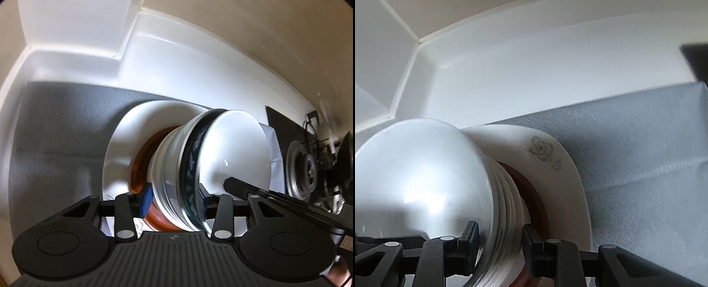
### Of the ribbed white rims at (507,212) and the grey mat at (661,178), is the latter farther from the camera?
Yes

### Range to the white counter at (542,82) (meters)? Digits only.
0.293

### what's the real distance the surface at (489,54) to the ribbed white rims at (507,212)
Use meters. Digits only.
0.283

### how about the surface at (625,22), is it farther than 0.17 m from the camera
Yes

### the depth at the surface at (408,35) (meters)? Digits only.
0.308

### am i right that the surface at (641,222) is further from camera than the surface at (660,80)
No

